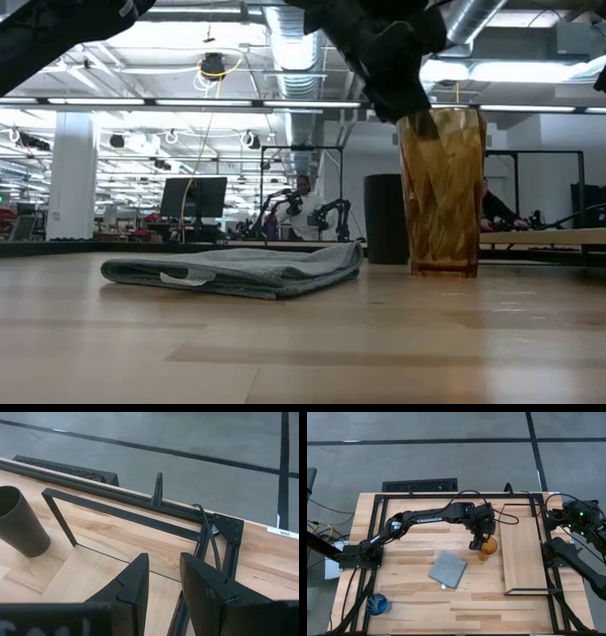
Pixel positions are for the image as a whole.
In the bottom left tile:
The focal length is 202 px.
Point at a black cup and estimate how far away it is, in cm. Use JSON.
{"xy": [9, 521], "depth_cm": 30.6}
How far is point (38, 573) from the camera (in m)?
0.38
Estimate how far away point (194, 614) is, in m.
0.08
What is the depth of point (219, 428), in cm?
220.1
